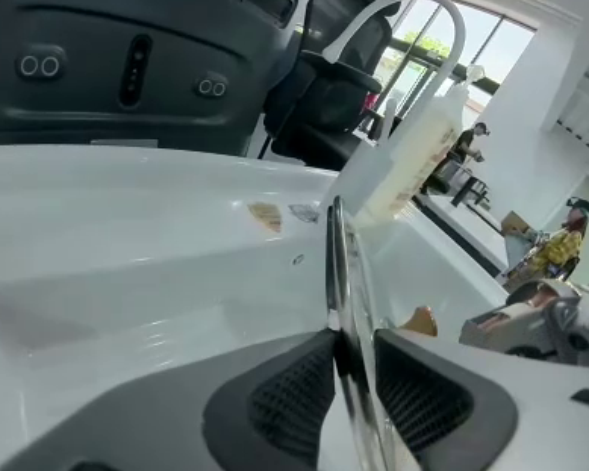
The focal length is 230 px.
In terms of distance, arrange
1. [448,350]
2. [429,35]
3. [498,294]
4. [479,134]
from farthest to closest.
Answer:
[429,35] → [479,134] → [498,294] → [448,350]

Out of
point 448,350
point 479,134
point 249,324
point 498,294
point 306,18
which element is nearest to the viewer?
point 448,350

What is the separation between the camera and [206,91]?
31.8cm

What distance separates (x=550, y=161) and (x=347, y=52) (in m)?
4.519

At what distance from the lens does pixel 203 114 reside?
0.344m

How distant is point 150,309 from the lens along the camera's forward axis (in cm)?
17.5

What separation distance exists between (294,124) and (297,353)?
2.055 ft

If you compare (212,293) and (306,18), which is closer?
(212,293)

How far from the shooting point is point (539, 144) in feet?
7.739

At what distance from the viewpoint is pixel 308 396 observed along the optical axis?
0.273 feet

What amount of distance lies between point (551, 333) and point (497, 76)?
235.42 inches

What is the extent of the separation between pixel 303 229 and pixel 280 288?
8.0cm

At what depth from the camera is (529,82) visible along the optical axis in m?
2.236

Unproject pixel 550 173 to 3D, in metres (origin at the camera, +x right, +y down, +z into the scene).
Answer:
(4.411, -1.071, 2.313)

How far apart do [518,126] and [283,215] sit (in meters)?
5.069

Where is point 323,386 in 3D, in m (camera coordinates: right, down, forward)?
(0.010, 0.067, 0.091)

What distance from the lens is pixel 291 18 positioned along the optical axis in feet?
1.013

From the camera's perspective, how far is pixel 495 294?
0.334 meters

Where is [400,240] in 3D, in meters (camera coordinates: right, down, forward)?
(0.218, 0.011, 0.436)

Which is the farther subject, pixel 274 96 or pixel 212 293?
pixel 274 96

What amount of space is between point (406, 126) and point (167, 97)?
335 millimetres

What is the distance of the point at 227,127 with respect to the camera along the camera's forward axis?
39.9cm

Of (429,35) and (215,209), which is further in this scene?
(429,35)
